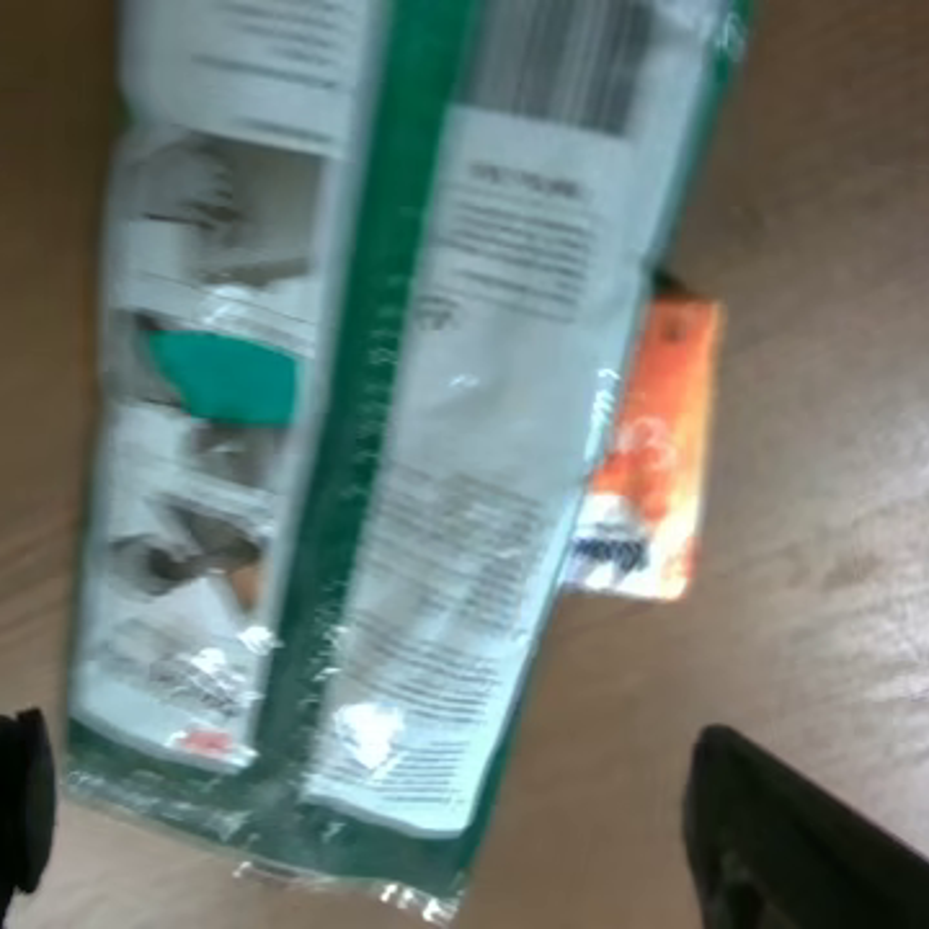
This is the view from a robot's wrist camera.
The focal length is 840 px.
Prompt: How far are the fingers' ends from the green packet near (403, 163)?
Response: 13.9 cm.

